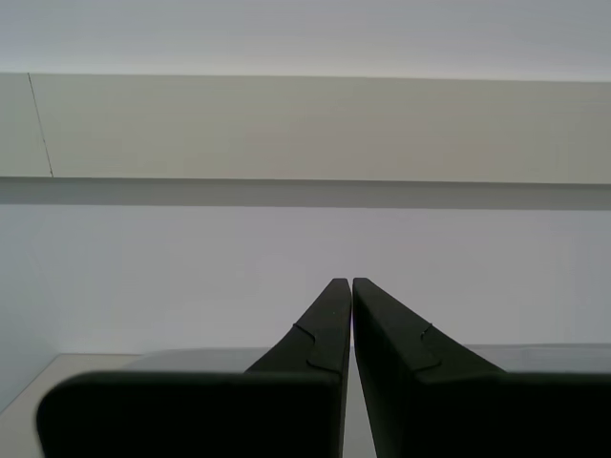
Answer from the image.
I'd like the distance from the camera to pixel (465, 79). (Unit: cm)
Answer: 41.2 centimeters from the camera.
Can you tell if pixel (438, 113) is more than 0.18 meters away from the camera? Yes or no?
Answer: Yes
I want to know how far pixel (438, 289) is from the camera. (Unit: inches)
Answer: Looks like 21.3 inches.
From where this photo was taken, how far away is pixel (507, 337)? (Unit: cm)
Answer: Roughly 57.3 centimeters from the viewpoint.
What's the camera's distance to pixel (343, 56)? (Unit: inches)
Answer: 16.7 inches or so.
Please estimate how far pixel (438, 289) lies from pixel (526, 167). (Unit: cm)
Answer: Straight line: 20.1 centimeters.
